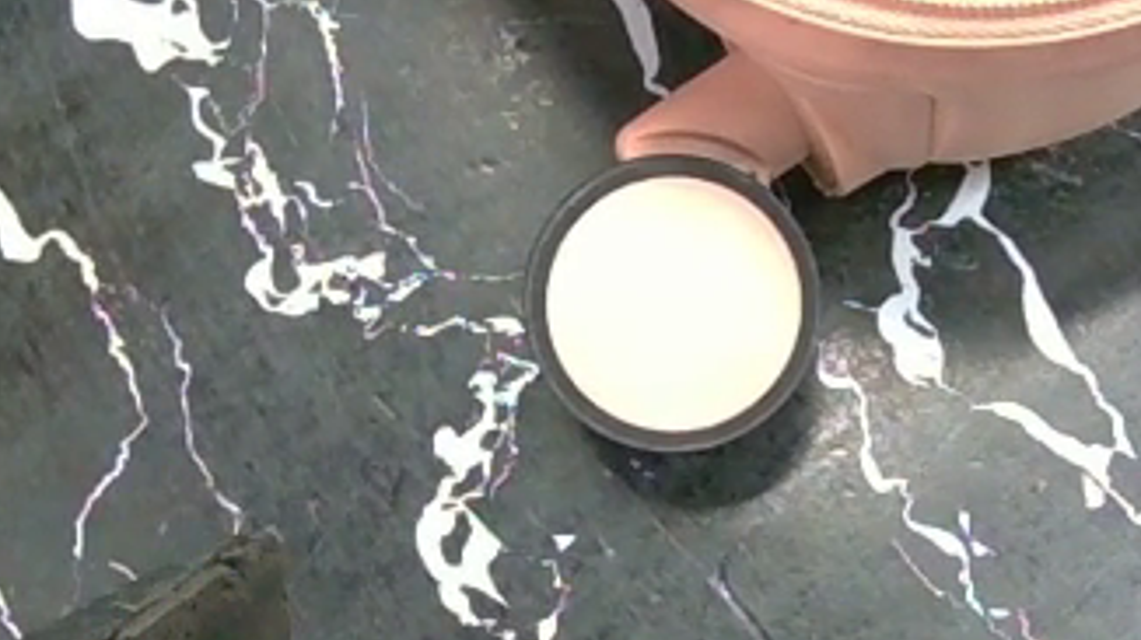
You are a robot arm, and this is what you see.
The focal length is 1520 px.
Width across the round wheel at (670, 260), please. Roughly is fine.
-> 2in.
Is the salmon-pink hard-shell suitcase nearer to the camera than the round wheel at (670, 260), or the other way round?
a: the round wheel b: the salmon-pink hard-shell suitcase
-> b
